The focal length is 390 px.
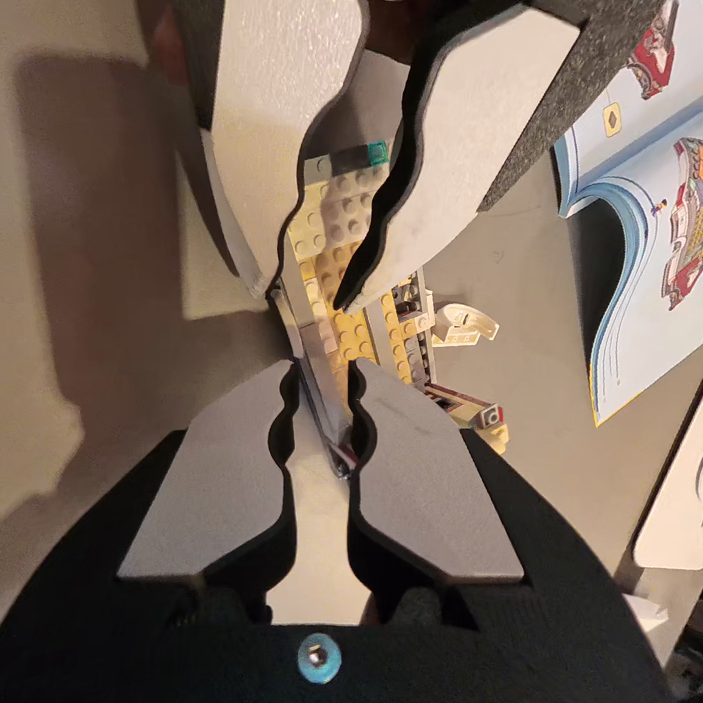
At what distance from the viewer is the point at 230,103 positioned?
9.0cm

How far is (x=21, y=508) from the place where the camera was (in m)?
0.140

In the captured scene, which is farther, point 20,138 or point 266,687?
point 20,138

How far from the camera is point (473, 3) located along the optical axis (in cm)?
9.6

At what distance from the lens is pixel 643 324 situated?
0.280 m

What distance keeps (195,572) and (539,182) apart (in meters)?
0.250

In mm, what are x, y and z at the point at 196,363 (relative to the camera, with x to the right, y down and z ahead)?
(-68, 6, 163)

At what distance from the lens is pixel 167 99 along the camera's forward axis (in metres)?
0.147

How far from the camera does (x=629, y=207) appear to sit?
8.28 inches

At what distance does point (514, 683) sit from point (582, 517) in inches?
12.78

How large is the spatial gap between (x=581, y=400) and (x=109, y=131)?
306 mm

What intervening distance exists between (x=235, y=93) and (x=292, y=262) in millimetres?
65

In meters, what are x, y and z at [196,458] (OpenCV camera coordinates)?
(-0.035, 0.024, 0.082)

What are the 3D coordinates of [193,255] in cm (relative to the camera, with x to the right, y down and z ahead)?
(-6.5, -3.7, 15.8)

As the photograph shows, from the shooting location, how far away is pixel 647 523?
13.64 inches

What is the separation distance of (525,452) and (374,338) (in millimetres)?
162

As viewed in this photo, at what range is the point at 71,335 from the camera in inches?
5.58

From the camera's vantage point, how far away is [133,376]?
0.153 m

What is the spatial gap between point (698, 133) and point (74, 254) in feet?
0.995
